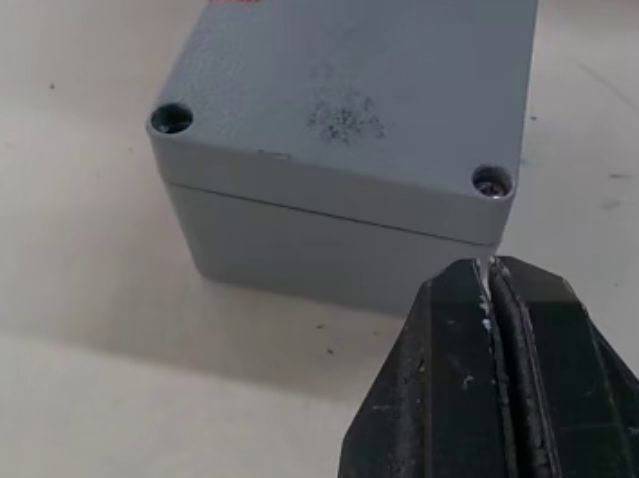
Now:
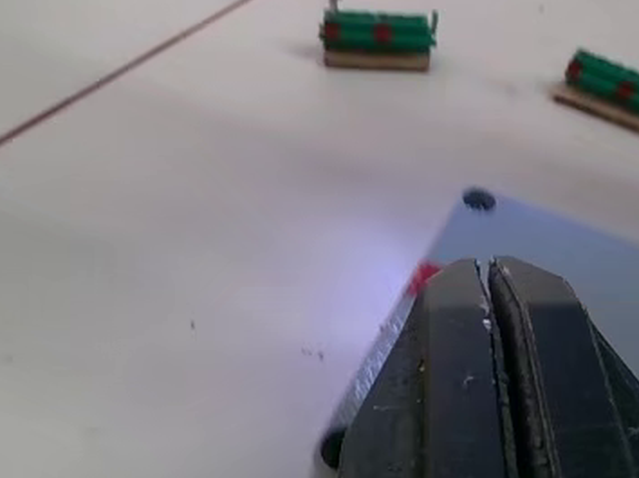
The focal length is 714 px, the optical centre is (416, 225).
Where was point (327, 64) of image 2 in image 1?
out of view
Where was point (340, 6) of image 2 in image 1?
out of view
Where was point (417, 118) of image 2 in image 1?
out of view
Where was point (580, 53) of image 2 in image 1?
out of view
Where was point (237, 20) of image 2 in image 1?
out of view
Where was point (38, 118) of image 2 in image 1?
out of view
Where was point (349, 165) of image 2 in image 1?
out of view
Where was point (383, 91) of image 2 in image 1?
out of view
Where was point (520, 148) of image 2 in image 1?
out of view
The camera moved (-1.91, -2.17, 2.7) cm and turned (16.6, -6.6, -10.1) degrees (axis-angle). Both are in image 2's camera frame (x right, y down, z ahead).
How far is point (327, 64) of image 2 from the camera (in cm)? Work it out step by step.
In image 1: out of view, so can't triangulate
Depth ~ 29.5 cm
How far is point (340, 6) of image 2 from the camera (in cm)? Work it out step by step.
In image 1: out of view, so can't triangulate
Depth ~ 33.6 cm
